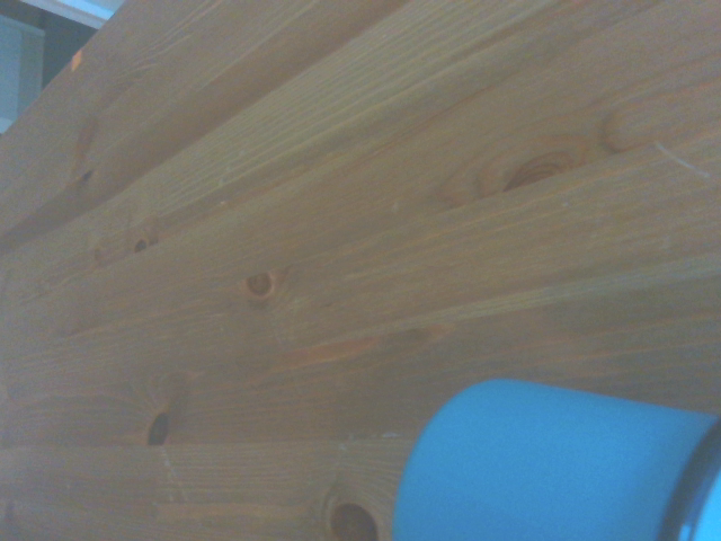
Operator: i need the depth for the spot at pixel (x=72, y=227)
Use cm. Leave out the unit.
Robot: 59.5
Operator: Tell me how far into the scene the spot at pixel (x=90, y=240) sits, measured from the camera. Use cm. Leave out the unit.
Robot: 56.4
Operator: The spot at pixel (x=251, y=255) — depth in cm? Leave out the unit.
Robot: 39.4
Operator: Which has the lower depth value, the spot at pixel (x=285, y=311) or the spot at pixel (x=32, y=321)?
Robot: spot at pixel (x=285, y=311)
